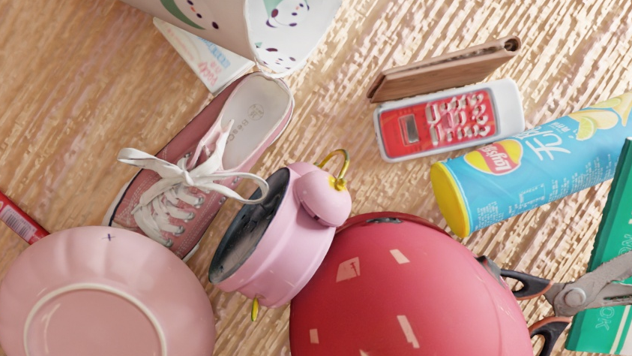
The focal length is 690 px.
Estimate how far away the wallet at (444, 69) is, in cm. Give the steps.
Endpoints: (366, 94), (517, 52)
Physical size: about 13.4 cm
Size in the image = sqrt((517 - 366)^2 + (94 - 52)^2) = 157 px
Depth = focal length * physical size / size in the image = 690 * 13.4 / 157 = 58.9 cm
